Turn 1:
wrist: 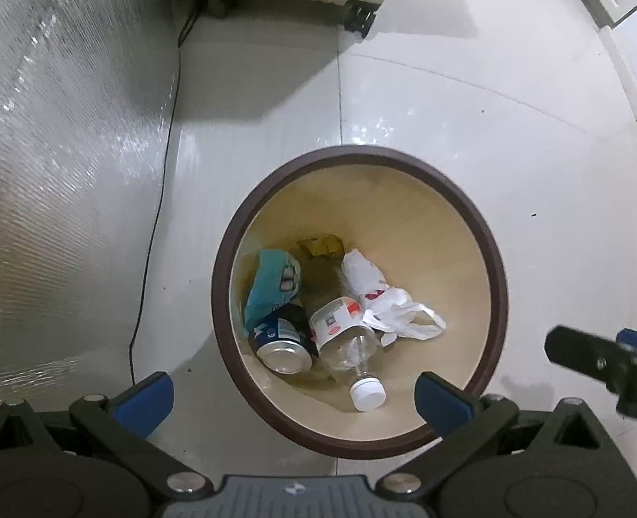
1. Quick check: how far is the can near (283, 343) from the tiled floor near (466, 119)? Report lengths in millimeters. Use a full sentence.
The Euclidean distance from the can near (283, 343) to the tiled floor near (466, 119) measures 561 millimetres.
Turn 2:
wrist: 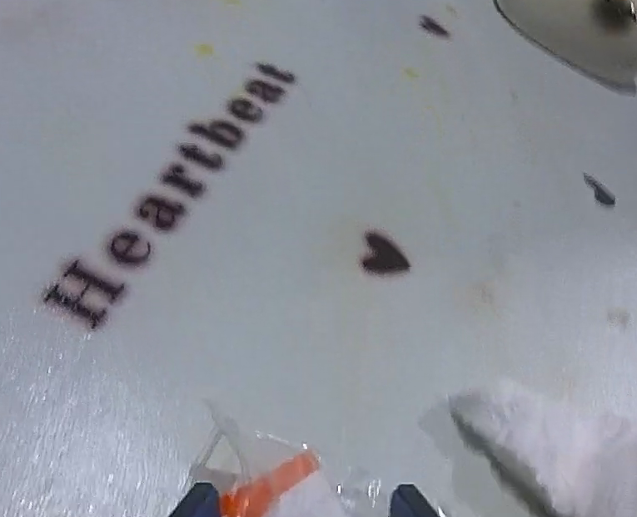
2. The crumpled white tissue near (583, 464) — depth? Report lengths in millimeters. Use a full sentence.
The crumpled white tissue near (583, 464) has a depth from the camera of 239 millimetres.
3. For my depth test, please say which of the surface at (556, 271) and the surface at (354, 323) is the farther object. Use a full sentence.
Of the surface at (556, 271) and the surface at (354, 323), the one sitting further away is the surface at (556, 271).
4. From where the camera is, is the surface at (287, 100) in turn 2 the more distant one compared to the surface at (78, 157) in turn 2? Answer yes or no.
yes
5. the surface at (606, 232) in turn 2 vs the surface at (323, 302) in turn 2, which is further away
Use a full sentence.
Between the surface at (606, 232) in turn 2 and the surface at (323, 302) in turn 2, the greater distance from the camera belongs to the surface at (606, 232) in turn 2.
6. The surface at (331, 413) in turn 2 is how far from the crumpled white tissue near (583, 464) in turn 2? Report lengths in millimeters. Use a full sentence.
The distance of the crumpled white tissue near (583, 464) in turn 2 from the surface at (331, 413) in turn 2 is about 112 millimetres.
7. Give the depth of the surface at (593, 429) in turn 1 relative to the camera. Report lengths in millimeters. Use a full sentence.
The range from the camera to the surface at (593, 429) in turn 1 is 67 millimetres.
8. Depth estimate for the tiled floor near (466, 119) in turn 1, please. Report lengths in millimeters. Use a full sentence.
By my estimate, the tiled floor near (466, 119) in turn 1 is 651 millimetres from the camera.
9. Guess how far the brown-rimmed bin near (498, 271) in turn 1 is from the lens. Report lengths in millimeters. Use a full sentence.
Seen from the camera, the brown-rimmed bin near (498, 271) in turn 1 lies at a depth of 294 millimetres.
